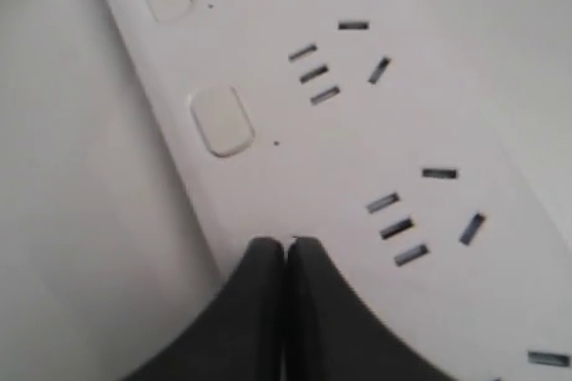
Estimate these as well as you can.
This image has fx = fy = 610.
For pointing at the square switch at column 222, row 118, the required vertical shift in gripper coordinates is up.
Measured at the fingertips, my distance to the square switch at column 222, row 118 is 2.1 inches.
